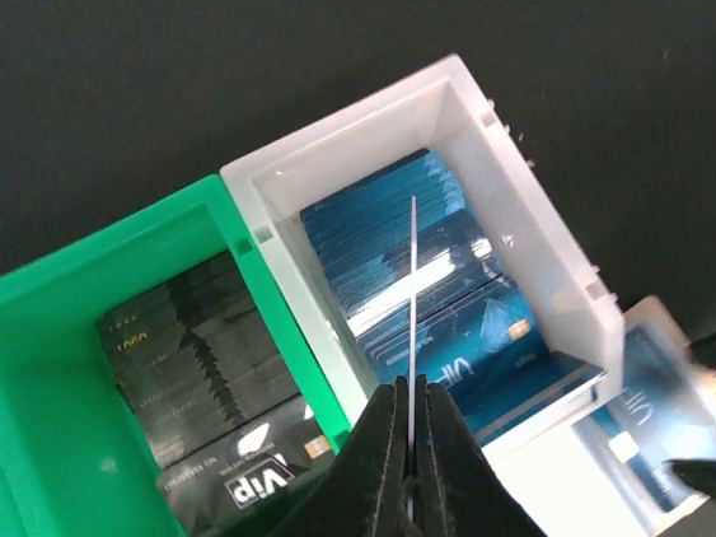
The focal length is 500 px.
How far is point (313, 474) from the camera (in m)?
0.253
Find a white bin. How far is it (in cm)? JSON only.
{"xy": [436, 110], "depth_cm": 25.2}
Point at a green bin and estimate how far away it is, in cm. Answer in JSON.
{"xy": [80, 470], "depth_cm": 21.1}
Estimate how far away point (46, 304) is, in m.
0.210
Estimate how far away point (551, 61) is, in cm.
32.0
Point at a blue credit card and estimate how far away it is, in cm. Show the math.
Location: (659, 421)
Endpoints: (612, 451), (691, 386)
Size in pixels = sqrt((691 - 612)^2 + (451 - 386)^2) = 102 px
Physical size: about 5.7 cm
Distance from the camera = focal length * physical size / size in pixels = 500 * 5.7 / 102 = 27.9 cm
